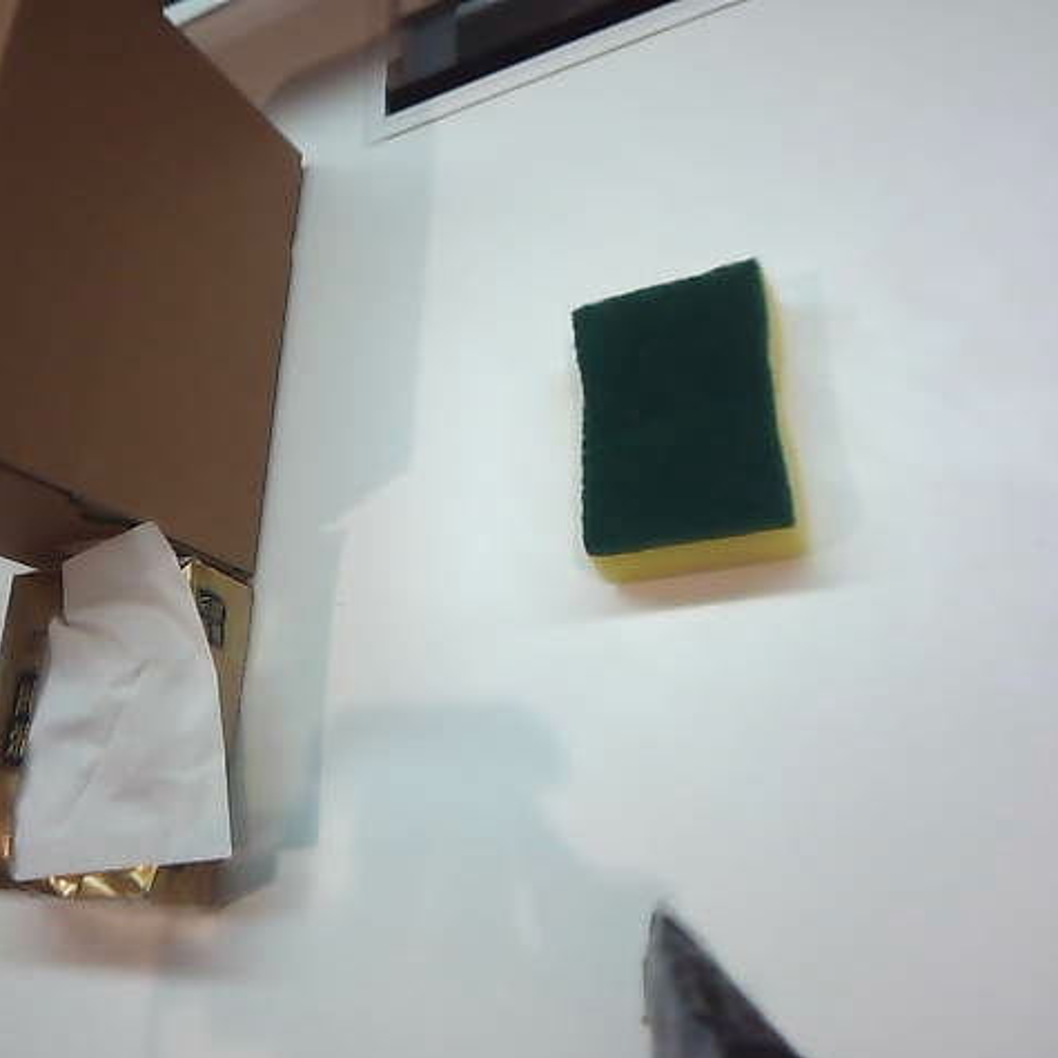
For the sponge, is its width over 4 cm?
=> yes
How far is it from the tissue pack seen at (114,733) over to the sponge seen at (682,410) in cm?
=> 24.4 cm
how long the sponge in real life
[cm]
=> 10.7 cm
